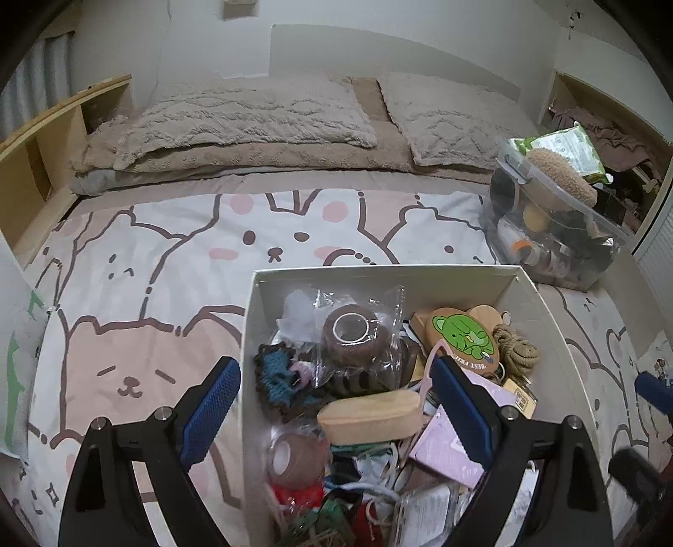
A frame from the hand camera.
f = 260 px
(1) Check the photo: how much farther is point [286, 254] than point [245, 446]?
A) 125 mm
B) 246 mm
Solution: B
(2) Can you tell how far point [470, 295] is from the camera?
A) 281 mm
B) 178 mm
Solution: A
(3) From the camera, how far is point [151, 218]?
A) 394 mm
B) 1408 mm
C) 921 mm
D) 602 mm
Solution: A
